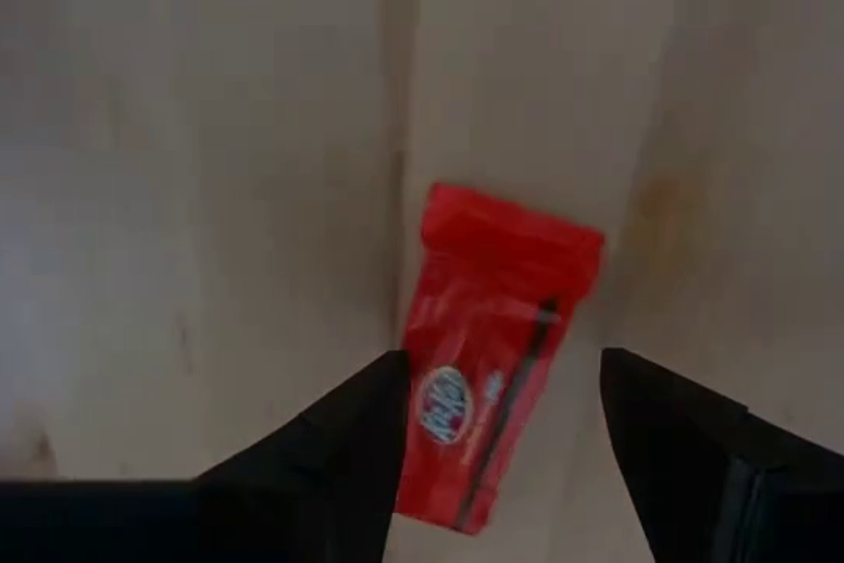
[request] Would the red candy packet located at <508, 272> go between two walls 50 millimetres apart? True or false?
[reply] true
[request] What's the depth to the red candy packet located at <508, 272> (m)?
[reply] 0.108
